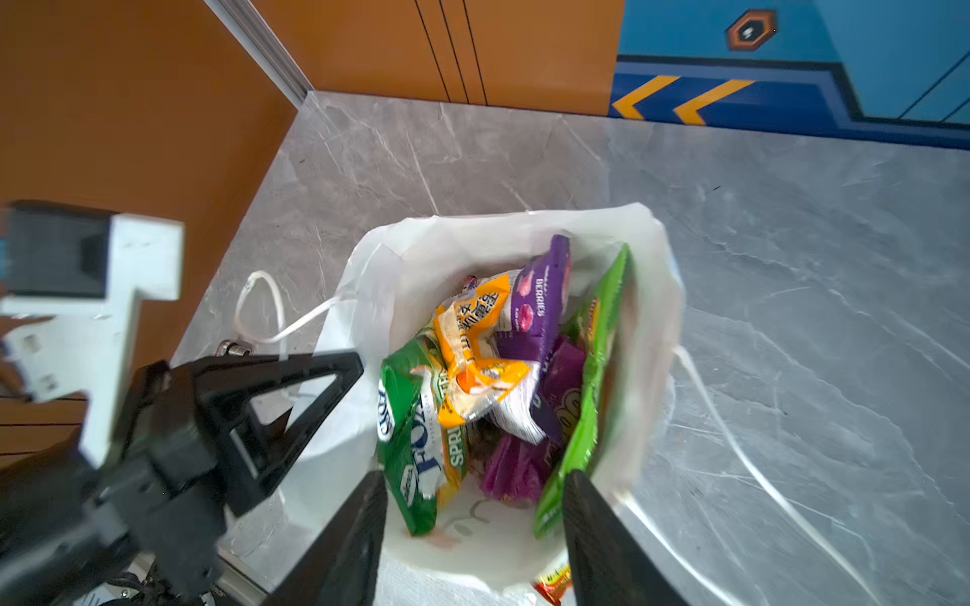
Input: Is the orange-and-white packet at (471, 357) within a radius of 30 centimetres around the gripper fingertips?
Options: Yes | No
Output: Yes
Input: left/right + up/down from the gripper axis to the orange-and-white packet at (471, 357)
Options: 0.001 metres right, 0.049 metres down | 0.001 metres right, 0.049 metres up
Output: 0.001 metres right, 0.049 metres down
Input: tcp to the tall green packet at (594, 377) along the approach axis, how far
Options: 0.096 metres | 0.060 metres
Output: 0.096 metres
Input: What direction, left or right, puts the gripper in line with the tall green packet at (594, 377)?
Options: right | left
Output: right
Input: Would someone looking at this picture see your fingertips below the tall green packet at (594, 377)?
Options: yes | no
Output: yes
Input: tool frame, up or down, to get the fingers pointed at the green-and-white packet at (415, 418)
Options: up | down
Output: down
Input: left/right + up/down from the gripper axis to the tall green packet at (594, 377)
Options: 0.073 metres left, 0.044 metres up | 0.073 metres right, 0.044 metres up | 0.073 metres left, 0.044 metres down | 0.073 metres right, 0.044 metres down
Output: 0.073 metres right, 0.044 metres down
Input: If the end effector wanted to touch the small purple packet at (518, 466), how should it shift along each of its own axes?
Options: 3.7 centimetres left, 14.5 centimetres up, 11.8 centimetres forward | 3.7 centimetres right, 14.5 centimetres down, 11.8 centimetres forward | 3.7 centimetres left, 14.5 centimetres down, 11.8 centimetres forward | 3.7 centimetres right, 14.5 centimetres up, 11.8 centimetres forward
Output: 3.7 centimetres right, 14.5 centimetres down, 11.8 centimetres forward
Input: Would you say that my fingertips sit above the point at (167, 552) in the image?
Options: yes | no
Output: yes
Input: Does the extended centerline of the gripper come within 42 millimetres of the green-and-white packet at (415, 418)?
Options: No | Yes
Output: No
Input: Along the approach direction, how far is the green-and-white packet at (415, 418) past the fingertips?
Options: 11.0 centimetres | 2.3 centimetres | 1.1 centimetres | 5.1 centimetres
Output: 11.0 centimetres
